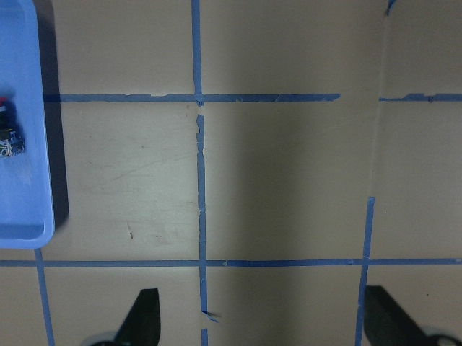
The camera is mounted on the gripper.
Question: How far is the blue tray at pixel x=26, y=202 displaced sideways from the gripper fingers? Use a full sentence.
Answer: Seen from the wrist camera, the blue tray is offset from the fingertips by 30.2 cm left.

Question: Tell me how much farther the gripper must advance to line up with the blue tray. Use a full sentence.
Answer: Along the gripper's pointing direction, the blue tray lies ahead of the fingertips by 30.7 cm.

